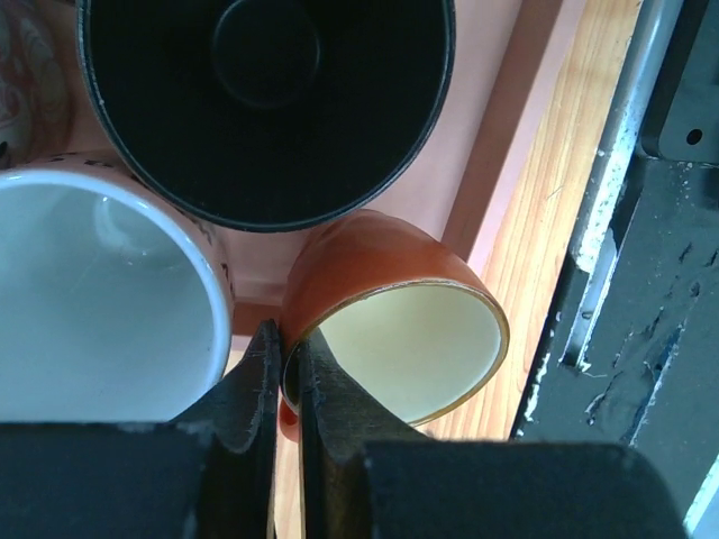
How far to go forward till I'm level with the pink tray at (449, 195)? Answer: About 0.061 m along the axis.
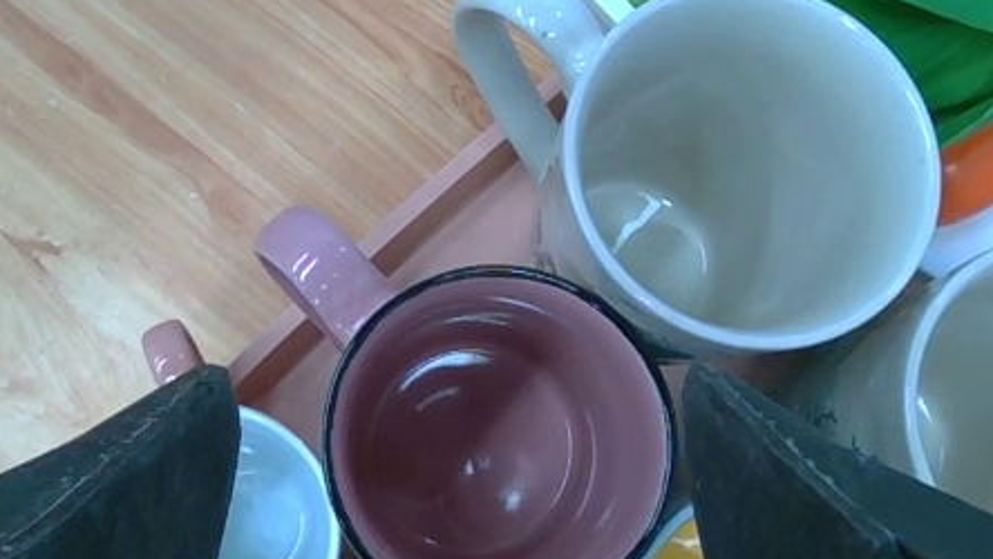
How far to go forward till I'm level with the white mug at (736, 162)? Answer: About 0.146 m along the axis.
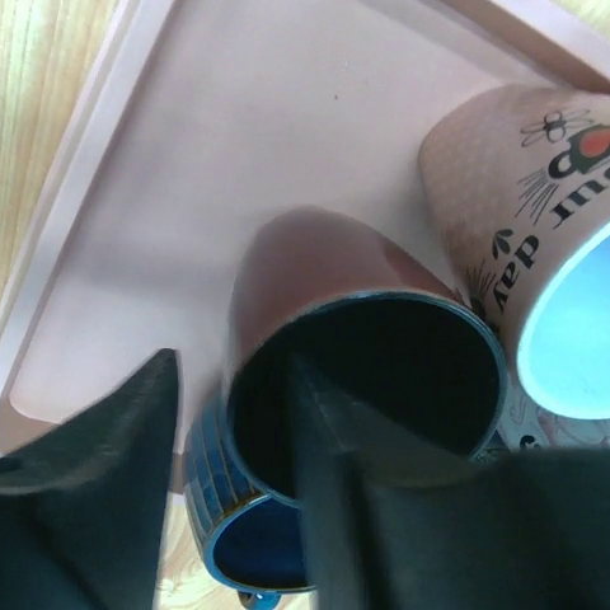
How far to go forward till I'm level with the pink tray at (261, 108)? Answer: About 0.073 m along the axis.
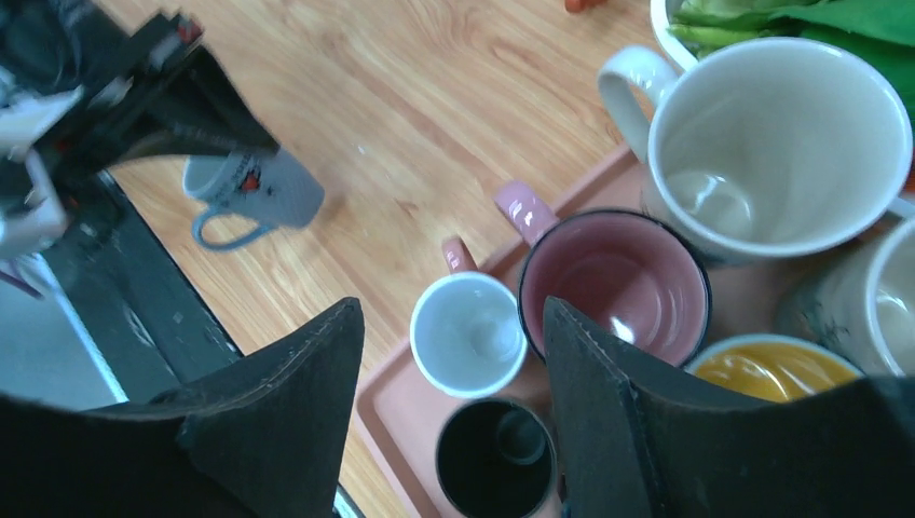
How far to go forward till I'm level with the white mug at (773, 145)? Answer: About 0.124 m along the axis.
